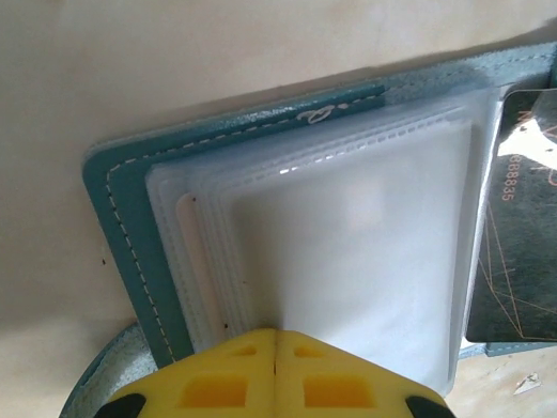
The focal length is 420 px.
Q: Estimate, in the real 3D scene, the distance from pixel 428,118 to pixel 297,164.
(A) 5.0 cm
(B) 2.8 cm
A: B
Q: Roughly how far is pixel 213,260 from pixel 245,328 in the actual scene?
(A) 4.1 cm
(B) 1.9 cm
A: B
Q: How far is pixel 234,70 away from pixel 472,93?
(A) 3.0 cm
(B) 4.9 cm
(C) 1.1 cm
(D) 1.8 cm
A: B
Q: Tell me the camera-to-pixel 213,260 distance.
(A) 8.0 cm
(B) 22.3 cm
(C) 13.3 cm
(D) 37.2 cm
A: A
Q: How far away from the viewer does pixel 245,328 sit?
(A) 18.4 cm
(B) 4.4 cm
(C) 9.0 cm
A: C
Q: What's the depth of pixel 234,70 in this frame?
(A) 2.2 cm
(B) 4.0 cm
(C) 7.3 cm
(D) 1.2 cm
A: C
